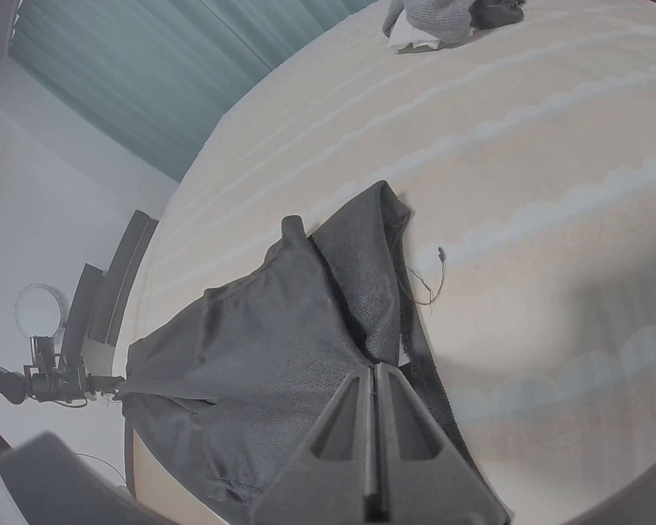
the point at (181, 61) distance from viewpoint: 118.1 centimetres.
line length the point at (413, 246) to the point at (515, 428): 10.5 centimetres.
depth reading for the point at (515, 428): 6.6 centimetres.
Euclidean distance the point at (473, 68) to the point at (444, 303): 21.6 centimetres.
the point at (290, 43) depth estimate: 106.0 centimetres.
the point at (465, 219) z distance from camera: 11.5 centimetres.
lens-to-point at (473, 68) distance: 14.9 centimetres.
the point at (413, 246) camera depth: 13.1 centimetres.
